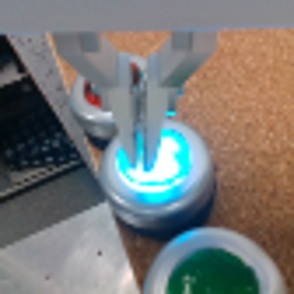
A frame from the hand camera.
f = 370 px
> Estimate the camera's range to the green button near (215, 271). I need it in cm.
Approximately 16.4 cm
